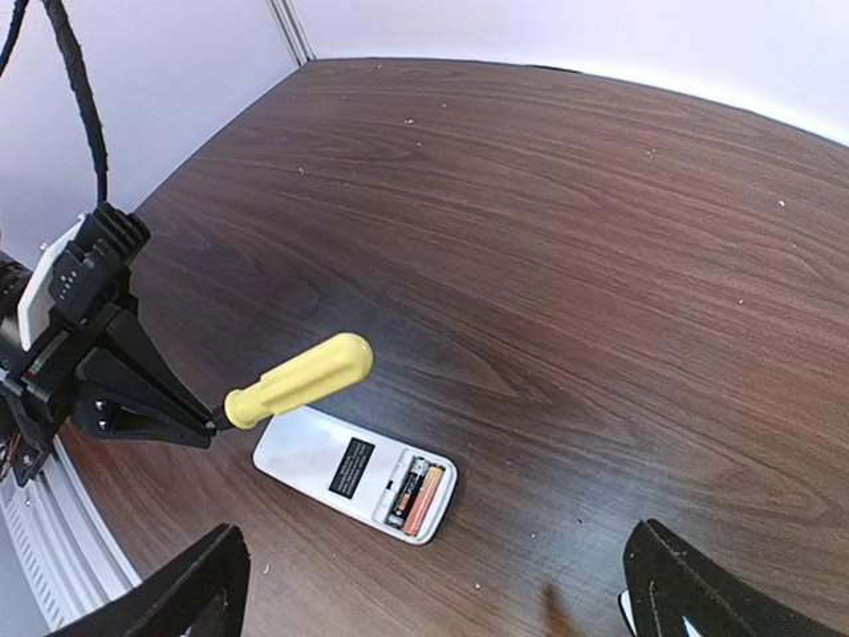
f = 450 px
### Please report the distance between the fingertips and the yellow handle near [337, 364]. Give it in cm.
The yellow handle near [337, 364] is 8.9 cm away.

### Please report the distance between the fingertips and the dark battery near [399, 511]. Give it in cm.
The dark battery near [399, 511] is 16.1 cm away.

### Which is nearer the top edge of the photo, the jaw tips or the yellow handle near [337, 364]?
The yellow handle near [337, 364] is closer to the top edge than the jaw tips.

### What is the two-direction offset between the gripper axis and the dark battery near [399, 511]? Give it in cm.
The gripper should go 2.0 cm left and 11.2 cm down.

